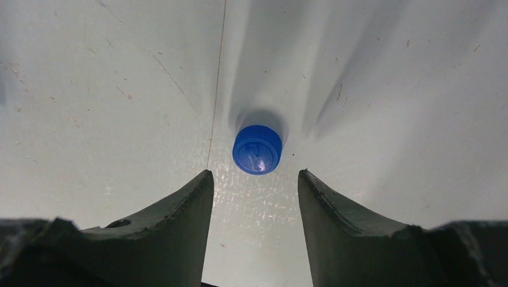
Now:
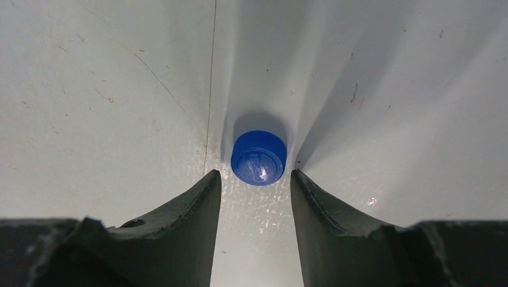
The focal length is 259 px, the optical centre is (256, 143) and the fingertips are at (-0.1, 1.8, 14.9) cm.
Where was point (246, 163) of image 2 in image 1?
[246, 153]
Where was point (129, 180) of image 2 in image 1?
[138, 172]
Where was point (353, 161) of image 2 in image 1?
[341, 154]
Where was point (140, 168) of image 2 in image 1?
[150, 161]
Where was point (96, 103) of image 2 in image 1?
[116, 99]
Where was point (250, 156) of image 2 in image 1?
[250, 146]
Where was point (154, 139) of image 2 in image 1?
[164, 133]
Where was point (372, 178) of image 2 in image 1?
[358, 170]
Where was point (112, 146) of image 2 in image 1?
[126, 139]
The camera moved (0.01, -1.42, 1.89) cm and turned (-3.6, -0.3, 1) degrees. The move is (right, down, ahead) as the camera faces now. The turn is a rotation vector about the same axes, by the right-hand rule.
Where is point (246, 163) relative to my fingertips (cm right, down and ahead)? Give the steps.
Match in image 1: (246, 153)
Lens distortion: small
With the camera's turn undone = (246, 153) rotated by (3.6, 0.3, -1) degrees = (247, 137)
Parallax in y = 137 − 163 = -26 px
Pixels from centre = 137 − 143 = -6 px
Depth = (focal length × move down − pixels from centre × move ahead) ÷ parallax = (259 × (-1.42) − (-6) × 1.89) ÷ (-26) = (-367.78 − (-11.34)) ÷ (-26) = -356.44 ÷ (-26) = 13.7 cm
Right of the camera = (x − centre x) × depth ÷ focal length = (246 − 256) × 13.7 ÷ 259 = -0.5 cm
Down from the camera = (y − centre y) × depth ÷ focal length = (163 − 143) × 13.7 ÷ 259 = 1.1 cm
Offset = (right, down, depth) − fingertips = (-0.5, 1.1, 13.7) − (-0.1, 1.8, 14.9) = (-0.4, -0.7, -1.2) cm
Is that point where the fingertips would close? maybe
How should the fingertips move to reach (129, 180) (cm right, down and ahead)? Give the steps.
Match in image 1: (138, 172)
Lens distortion: small
With the camera's turn undone = (138, 172) rotated by (3.6, 0.3, -1) degrees = (141, 158)
Parallax in y = 158 − 180 = -22 px
Pixels from centre = 158 − 143 = 15 px
Depth = (focal length × move down − pixels from centre × move ahead) ÷ parallax = (259 × (-1.42) − 15 × 1.89) ÷ (-22) = (-367.78 − 28.35) ÷ (-22) = -396.13 ÷ (-22) = 18.0 cm
Right of the camera = (x − centre x) × depth ÷ focal length = (129 − 256) × 18.0 ÷ 259 = -8.8 cm
Down from the camera = (y − centre y) × depth ÷ focal length = (180 − 143) × 18.0 ÷ 259 = 2.6 cm
Offset = (right, down, depth) − fingertips = (-8.8, 2.6, 18.0) − (-0.1, 1.8, 14.9) = (-8.7, 0.8, 3.1) cm
Is that point where the fingertips would close? no
